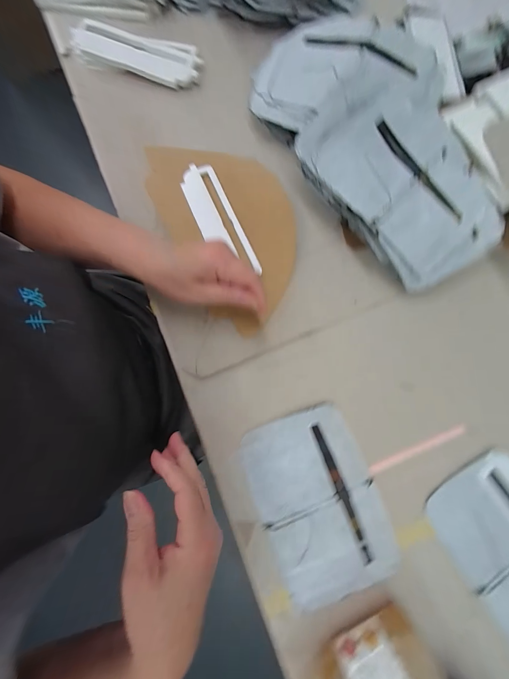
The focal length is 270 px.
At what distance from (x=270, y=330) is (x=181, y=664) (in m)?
0.29

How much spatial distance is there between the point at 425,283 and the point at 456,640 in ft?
1.26

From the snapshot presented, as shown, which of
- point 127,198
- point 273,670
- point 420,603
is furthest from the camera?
point 273,670

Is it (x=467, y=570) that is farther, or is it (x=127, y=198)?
(x=127, y=198)

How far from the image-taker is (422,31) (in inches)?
14.56

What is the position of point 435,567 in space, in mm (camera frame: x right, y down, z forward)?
(199, 250, 293)

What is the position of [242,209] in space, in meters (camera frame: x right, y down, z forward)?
(-0.018, -0.185, 0.382)

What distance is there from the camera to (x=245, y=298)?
0.894 feet

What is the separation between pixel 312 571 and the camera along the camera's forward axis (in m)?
0.29

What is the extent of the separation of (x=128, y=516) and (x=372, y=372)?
293 mm

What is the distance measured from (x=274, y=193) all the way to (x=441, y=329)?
0.915ft

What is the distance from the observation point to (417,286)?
337 mm

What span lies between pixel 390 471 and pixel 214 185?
429 millimetres

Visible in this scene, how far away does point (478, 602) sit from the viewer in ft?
0.93

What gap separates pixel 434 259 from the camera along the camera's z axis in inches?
13.07

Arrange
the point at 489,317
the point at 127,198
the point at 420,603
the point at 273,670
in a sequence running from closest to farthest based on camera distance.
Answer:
the point at 420,603, the point at 489,317, the point at 127,198, the point at 273,670

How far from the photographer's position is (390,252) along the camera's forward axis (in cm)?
32.4

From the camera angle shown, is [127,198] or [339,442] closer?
[339,442]

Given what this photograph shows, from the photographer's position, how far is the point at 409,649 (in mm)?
239

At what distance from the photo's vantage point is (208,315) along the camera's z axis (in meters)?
0.34

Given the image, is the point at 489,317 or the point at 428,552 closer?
the point at 428,552

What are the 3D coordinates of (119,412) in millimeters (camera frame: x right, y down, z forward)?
(-141, 76, 280)

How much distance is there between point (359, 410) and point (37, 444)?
0.32 m
